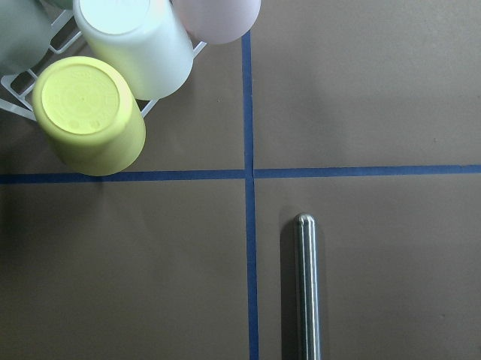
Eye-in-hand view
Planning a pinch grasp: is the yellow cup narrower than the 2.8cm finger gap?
nope
